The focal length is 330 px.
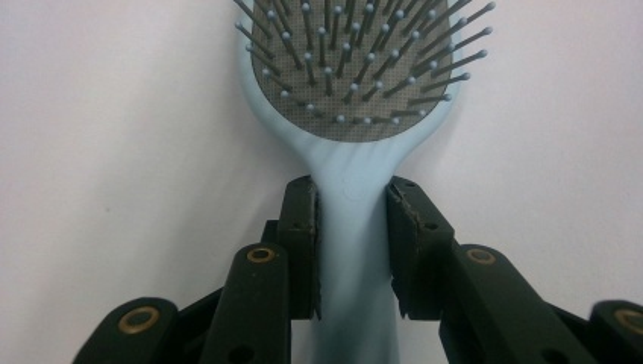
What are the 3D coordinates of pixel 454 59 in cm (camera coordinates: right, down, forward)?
(3.7, -3.4, 9.2)

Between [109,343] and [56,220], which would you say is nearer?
[109,343]

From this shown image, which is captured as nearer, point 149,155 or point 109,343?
point 109,343

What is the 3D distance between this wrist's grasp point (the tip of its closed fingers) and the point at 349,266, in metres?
0.033

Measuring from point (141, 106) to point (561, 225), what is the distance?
0.159 m

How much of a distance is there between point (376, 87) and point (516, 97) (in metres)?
0.068

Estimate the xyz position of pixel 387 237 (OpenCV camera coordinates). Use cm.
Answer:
(1.8, 1.5, 8.8)

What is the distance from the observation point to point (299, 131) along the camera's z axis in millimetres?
89

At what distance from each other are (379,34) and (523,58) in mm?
73

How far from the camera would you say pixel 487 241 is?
114 millimetres

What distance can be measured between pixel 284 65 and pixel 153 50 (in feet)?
0.236

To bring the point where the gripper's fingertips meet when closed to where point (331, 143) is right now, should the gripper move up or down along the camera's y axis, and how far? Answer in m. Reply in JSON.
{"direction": "up", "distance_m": 0.018}

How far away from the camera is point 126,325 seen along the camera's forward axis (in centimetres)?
5.5

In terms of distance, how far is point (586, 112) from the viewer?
118 mm

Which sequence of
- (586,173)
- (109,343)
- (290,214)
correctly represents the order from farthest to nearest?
1. (586,173)
2. (290,214)
3. (109,343)

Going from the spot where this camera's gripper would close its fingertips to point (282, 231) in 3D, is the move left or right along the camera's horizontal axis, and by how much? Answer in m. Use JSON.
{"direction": "left", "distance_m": 0.018}

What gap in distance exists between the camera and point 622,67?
0.119 meters

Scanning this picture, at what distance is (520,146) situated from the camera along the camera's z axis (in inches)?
4.62

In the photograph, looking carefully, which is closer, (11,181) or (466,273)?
(466,273)

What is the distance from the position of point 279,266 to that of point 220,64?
92 millimetres

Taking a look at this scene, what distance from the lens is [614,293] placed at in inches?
4.35

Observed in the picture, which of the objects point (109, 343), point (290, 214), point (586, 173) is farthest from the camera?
point (586, 173)

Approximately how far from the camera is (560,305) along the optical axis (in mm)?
111

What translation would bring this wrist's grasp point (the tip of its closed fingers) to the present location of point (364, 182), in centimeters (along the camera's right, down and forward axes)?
(0.2, -0.7, -2.6)

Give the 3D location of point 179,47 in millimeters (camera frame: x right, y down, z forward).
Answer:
(-55, -52, 128)

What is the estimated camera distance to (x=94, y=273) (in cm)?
11.9

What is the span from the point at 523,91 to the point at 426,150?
4.2 cm
